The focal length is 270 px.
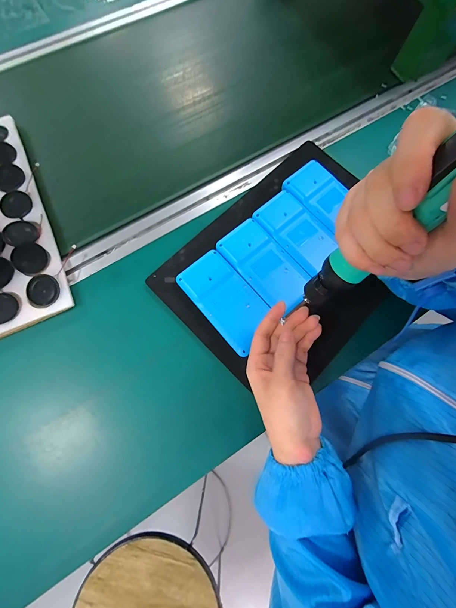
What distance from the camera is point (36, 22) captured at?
20.70 inches

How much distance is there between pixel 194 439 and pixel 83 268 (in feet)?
0.92

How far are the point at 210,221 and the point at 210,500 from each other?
1027mm

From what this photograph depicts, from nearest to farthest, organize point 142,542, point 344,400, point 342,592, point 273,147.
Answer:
point 342,592 → point 344,400 → point 273,147 → point 142,542

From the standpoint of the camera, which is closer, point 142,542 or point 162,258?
point 162,258

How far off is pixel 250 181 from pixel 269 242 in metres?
0.12

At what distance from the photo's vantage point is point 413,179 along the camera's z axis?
124 mm

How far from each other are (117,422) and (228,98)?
1.818 ft

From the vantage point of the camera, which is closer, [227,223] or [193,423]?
[193,423]

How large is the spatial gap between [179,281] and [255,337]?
0.13 metres

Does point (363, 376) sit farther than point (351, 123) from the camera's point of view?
No

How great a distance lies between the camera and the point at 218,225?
40.2 cm

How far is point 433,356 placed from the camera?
0.27 meters

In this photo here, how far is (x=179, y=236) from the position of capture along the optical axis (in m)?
0.39

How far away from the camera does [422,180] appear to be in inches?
4.82

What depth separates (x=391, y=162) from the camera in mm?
129

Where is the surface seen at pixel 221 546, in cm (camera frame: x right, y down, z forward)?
(-2.5, 82.6, 93.4)

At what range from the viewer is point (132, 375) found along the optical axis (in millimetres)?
375

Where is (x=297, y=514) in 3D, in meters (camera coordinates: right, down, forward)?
(0.060, 0.181, 0.236)

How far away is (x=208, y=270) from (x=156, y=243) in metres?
0.10

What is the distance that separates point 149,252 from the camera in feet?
1.29

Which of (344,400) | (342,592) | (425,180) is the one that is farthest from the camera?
(344,400)

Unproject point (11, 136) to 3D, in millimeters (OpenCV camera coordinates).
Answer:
(-351, -271, 427)
